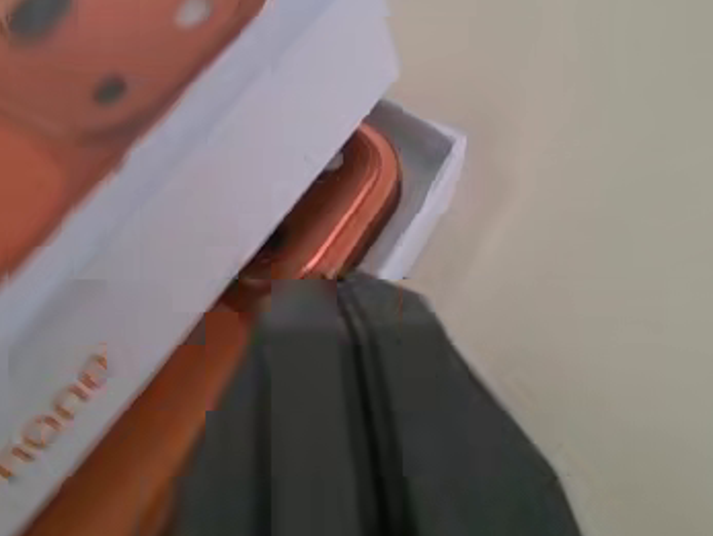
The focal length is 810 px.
Operator: Can you tell me whether the surface at x=77, y=315 or the orange phone at x=323, y=224 is closer to the camera? Write not visible for anything that's not in the picture.
Robot: The surface at x=77, y=315.
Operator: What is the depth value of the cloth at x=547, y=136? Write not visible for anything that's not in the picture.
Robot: not visible
Operator: What's the depth to the white box at x=434, y=169? Write not visible for anything that's not in the picture.
Robot: 6.1 inches.
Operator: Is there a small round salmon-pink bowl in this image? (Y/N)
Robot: N.
Operator: Give the depth of the surface at x=354, y=315 relative to the camera.
Robot: 3.1 inches.
